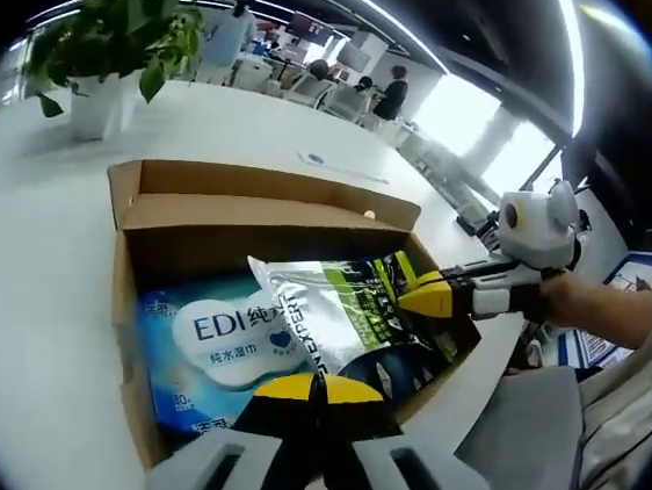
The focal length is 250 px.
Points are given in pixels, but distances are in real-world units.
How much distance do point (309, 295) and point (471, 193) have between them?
2.41 m

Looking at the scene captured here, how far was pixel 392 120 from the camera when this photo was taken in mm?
3122

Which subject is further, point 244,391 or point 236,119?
point 236,119

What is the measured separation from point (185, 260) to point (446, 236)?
25.59 inches

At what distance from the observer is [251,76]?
226.0 centimetres

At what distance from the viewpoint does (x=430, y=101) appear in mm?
4299

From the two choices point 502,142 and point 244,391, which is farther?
point 502,142

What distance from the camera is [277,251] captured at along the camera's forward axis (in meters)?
0.20

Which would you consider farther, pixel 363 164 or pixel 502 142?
pixel 502 142

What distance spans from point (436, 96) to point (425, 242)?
5.35 meters

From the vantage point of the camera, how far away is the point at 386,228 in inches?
10.26

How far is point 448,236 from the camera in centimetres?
64.3

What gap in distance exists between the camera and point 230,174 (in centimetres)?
28.1

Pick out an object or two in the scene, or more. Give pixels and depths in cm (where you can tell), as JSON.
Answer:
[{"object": "open cardboard shoe box", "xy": [123, 295], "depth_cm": 9.1}, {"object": "white worktop", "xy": [19, 295]}]

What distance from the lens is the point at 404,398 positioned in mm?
149

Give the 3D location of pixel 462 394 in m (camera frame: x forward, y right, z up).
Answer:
(0.259, 0.196, -0.206)

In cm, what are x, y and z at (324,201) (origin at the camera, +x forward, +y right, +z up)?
(38.4, -0.3, 6.9)

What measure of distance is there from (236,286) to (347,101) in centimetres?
330.5
